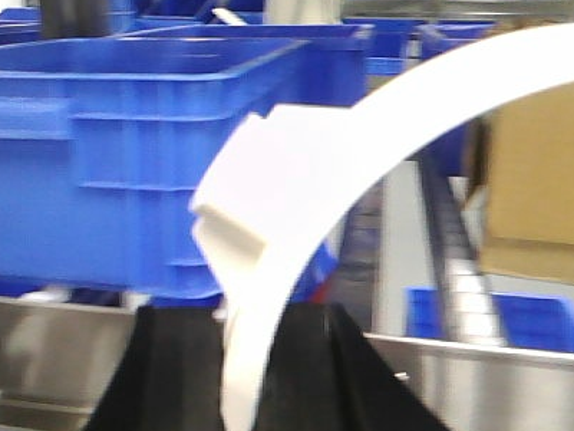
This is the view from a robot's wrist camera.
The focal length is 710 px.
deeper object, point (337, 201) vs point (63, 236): point (63, 236)
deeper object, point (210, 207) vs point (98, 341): point (98, 341)
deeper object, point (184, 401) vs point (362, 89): point (362, 89)
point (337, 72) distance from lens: 34.4 in
